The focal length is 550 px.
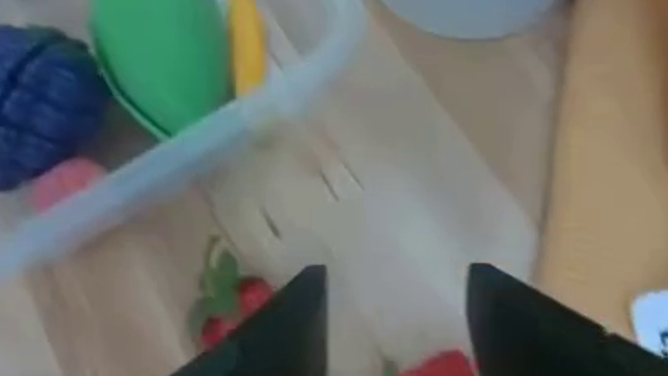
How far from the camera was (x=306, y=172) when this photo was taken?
0.709 ft

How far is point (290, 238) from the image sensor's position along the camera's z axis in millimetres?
209

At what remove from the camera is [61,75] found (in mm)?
193

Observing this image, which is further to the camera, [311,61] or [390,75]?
[390,75]

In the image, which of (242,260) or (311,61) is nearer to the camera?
(311,61)

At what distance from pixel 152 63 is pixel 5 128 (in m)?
0.057

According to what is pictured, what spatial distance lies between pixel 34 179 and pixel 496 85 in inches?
7.08

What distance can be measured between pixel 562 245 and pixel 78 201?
0.519 ft

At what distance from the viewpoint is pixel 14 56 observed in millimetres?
192

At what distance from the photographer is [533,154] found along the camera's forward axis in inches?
8.17

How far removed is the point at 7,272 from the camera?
16.6 centimetres

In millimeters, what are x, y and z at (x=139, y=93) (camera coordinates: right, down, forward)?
(-69, -33, 195)

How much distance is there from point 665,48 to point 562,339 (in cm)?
17.3

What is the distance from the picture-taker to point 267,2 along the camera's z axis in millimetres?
241

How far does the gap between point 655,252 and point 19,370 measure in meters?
0.233

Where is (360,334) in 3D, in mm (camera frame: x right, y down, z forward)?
(9, 52, 196)

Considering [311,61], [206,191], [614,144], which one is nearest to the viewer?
[311,61]

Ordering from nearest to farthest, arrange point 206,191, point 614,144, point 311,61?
point 311,61 → point 614,144 → point 206,191

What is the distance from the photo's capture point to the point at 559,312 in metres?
0.081

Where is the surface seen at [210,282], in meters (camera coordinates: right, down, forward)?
(-0.042, 0.032, 0.186)

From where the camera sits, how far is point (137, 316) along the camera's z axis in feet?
0.679

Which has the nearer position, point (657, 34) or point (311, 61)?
point (311, 61)

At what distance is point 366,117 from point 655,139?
10.6cm
